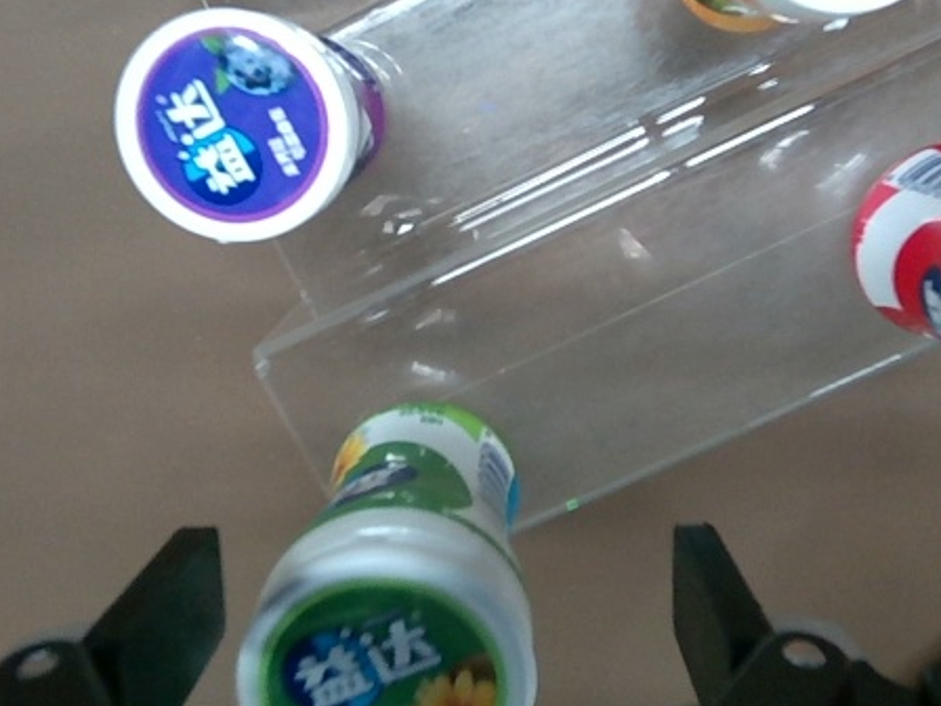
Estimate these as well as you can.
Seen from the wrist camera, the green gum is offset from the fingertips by 1.1 centimetres to the left.
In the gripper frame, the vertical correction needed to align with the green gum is 1.3 centimetres down.
